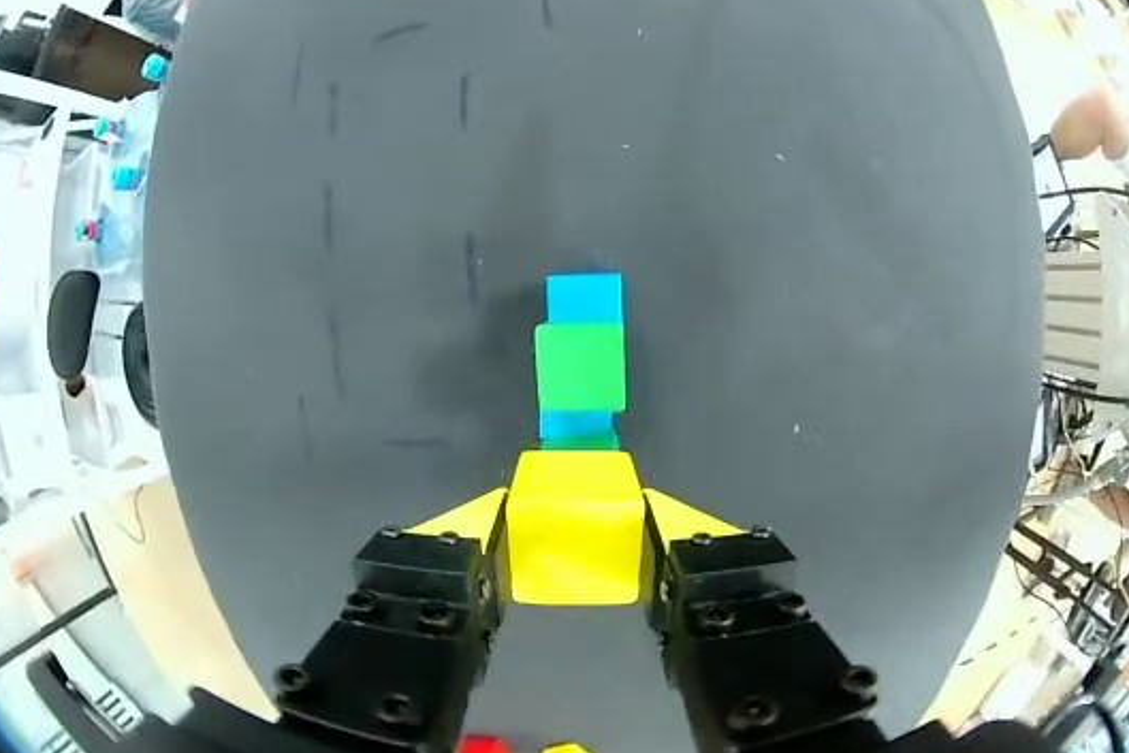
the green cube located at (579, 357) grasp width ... 2.9 centimeters
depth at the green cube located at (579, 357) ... 15.0 centimeters
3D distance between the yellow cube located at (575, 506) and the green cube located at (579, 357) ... 6.4 centimeters
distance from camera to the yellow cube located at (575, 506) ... 9.4 centimeters
